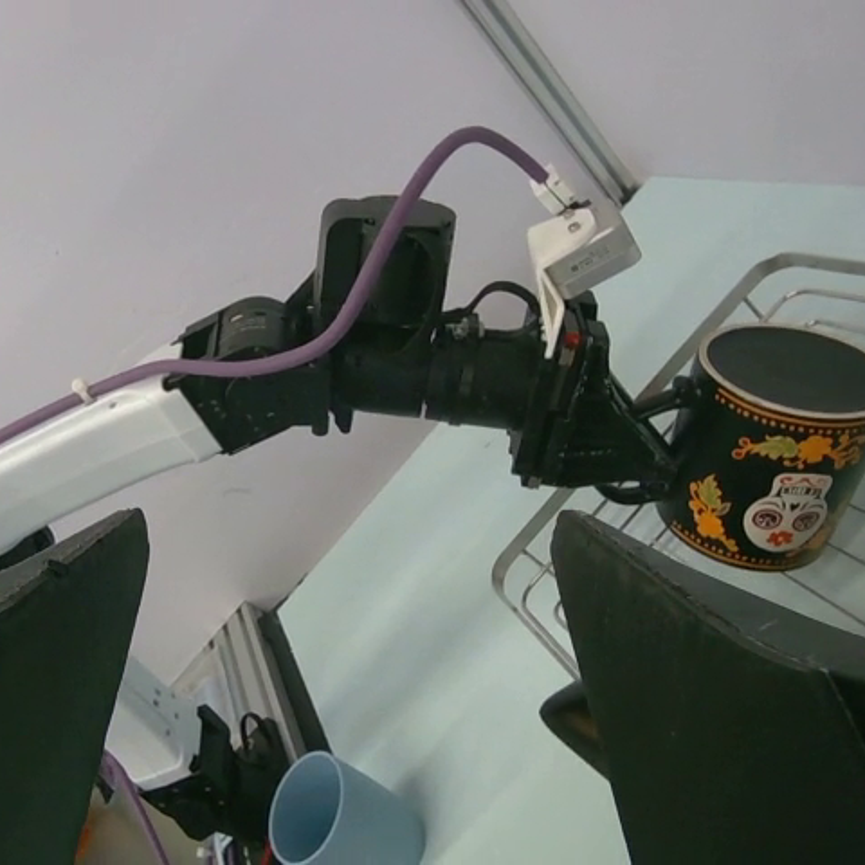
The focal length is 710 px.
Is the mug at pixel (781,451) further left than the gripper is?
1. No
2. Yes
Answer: 1
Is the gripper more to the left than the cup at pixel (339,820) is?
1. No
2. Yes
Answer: 1
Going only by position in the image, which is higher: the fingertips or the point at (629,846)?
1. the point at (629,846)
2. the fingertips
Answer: 2
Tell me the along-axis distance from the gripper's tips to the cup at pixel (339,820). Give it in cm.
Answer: 1.8 centimeters
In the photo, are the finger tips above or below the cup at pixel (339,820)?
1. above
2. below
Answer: 1
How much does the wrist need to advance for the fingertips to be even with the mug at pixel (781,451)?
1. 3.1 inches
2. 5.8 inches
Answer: 2
